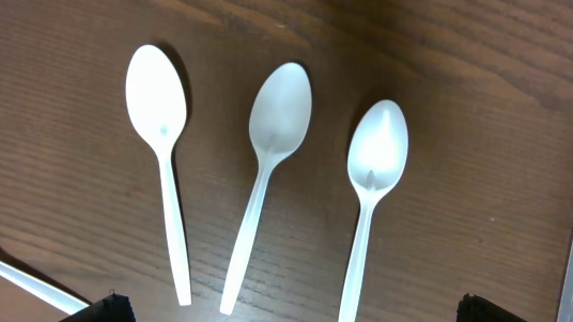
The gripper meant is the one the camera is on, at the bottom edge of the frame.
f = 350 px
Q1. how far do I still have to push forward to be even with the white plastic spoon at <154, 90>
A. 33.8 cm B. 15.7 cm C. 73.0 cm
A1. B. 15.7 cm

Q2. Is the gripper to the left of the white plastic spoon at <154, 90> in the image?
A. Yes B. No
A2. B. No

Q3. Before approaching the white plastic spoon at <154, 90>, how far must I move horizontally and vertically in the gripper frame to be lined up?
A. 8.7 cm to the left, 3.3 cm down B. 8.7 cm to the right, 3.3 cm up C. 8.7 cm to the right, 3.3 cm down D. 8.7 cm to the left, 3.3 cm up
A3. D. 8.7 cm to the left, 3.3 cm up

